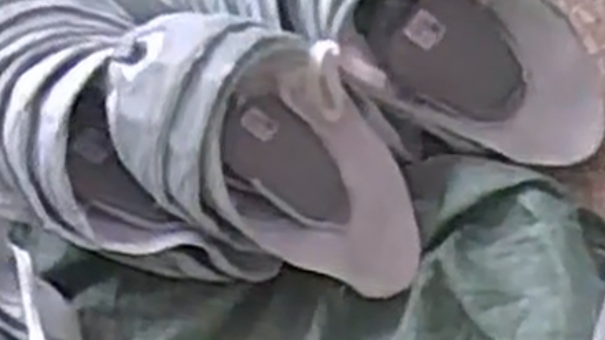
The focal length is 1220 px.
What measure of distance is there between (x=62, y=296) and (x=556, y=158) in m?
0.409

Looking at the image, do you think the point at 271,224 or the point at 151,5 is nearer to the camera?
the point at 271,224

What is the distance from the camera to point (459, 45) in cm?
103.5

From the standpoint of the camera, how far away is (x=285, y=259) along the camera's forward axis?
0.926 meters

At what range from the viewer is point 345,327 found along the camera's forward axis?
3.081ft

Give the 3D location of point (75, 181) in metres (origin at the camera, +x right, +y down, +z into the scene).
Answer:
(-0.174, 0.009, 0.943)

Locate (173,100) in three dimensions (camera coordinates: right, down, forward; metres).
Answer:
(-0.094, -0.051, 0.890)

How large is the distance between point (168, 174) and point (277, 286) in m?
0.126

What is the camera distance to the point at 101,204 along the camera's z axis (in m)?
0.945

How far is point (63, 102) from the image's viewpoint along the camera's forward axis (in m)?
0.930

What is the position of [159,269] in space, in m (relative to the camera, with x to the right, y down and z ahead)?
(-0.111, 0.077, 0.955)

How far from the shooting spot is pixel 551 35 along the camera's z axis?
100.7 centimetres

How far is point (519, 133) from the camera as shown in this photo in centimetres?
103.6

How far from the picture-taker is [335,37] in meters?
1.006

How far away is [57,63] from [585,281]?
44.5 centimetres

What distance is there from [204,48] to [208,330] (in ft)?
0.708

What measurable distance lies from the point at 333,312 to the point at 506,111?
24.3cm

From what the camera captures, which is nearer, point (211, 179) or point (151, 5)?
point (211, 179)

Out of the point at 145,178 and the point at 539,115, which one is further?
the point at 539,115

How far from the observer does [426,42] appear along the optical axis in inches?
39.92

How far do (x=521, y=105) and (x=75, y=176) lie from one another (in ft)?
1.239
